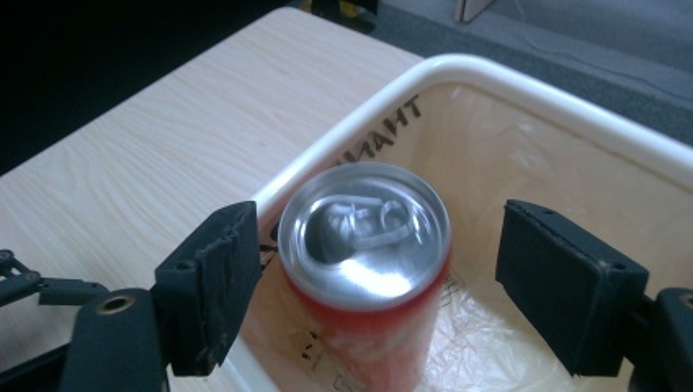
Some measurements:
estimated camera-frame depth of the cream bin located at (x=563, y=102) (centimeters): 14.2
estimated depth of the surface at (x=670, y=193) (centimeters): 13.2
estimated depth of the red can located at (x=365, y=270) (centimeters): 10.7
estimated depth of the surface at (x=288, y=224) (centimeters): 12.0
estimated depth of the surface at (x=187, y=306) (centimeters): 6.5
